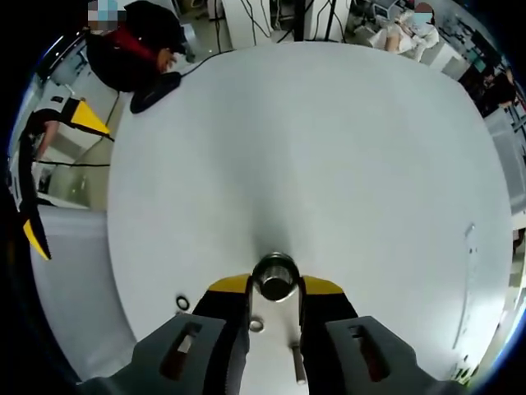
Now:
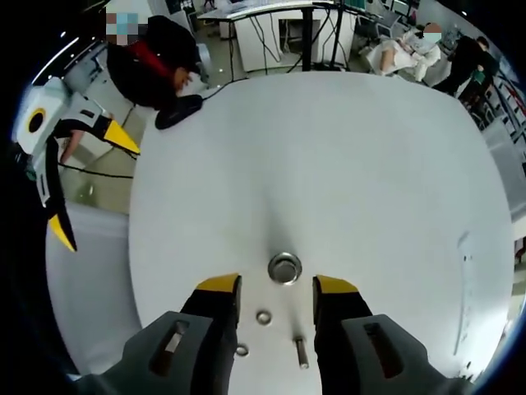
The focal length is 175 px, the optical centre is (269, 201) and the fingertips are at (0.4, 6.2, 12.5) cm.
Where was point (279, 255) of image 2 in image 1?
[268, 254]
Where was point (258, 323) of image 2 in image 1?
[251, 329]
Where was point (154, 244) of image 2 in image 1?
[133, 244]
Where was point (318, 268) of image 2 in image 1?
[315, 268]
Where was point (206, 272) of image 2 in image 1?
[195, 275]
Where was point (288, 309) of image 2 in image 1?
[283, 315]
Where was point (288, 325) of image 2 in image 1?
[284, 331]
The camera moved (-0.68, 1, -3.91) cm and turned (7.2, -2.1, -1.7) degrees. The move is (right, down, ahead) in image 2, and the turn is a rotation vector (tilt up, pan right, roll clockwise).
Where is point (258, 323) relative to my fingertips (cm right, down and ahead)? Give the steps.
Same point in image 1: (251, 329)
Lens distortion: too large to triangulate
Estimated depth ≈ 17.5 cm
Right of the camera ≈ -1.3 cm
Down from the camera ≈ 14.7 cm
From the fingertips = (right, down, depth) - fingertips = (-1.3, 14.7, 17.5) - (0.4, 6.2, 12.5) = (-1.7, 8.5, 5.0) cm
Between the fingers? no
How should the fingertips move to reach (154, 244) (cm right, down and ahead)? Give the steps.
Same point in image 1: (133, 244)
Lens distortion: large, but it mostly cancels out here
Without the rotation = (133, 244) rotated by (-7.2, 2.1, 1.7) degrees = (137, 263)
Parallax in y = 263 - 244 = 19 px
Pixels from centre = 263 - 201 = 62 px
Depth = (focal length * move down - pixels from centre * move ahead) / parallax = (175 * 1 - 62 * (-3.91)) / 19 = (175 - (-242.42)) / 19 = 417.42 / 19 = 22.0 cm
Right of the camera ≈ -17.5 cm
Down from the camera ≈ 6.6 cm
From the fingertips = (right, down, depth) - fingertips = (-17.5, 6.6, 22.0) - (0.4, 6.2, 12.5) = (-17.9, 0.4, 9.5) cm
Between the fingers? no
